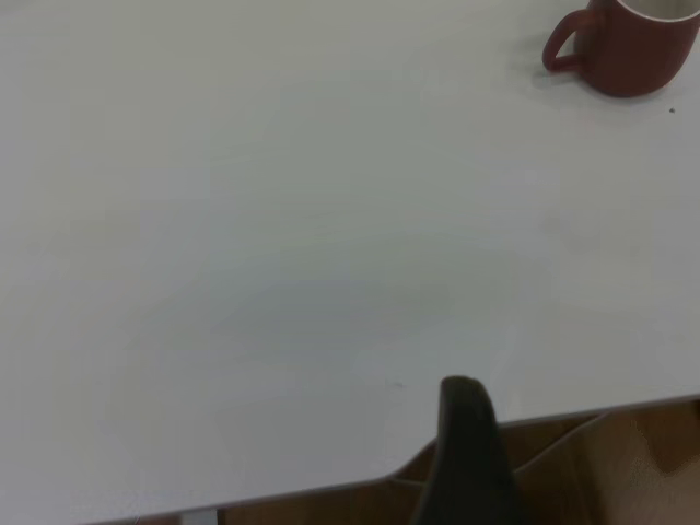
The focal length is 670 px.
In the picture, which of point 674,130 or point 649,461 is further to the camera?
point 649,461

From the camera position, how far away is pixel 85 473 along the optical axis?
45.0 cm

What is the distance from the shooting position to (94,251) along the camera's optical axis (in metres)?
0.524

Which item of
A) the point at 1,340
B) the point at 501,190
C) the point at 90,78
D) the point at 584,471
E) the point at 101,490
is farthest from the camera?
the point at 584,471

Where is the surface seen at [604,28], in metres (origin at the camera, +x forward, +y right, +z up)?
(0.540, 0.197, 0.193)

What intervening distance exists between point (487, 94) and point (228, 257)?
0.884 feet

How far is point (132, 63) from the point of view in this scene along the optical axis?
609mm

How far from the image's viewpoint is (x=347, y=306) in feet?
1.647

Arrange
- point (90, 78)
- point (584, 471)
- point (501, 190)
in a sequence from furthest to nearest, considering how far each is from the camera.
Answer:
point (584, 471), point (90, 78), point (501, 190)

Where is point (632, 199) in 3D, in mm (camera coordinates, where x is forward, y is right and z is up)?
(544, 222, 57)

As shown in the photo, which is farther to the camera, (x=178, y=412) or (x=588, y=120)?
(x=588, y=120)

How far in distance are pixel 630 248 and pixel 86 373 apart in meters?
0.417

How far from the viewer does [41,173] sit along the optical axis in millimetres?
556

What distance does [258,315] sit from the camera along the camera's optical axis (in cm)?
49.9

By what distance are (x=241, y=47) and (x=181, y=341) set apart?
0.287 m

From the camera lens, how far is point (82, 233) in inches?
20.91

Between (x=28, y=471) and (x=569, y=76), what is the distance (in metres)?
0.533

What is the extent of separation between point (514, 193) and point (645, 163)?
11.5 centimetres

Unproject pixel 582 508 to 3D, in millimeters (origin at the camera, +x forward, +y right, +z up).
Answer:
(1186, 394, -417)

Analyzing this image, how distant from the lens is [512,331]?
0.493m

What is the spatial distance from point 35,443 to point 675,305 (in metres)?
0.466

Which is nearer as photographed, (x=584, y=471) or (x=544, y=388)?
(x=544, y=388)

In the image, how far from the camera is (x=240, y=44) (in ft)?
2.033
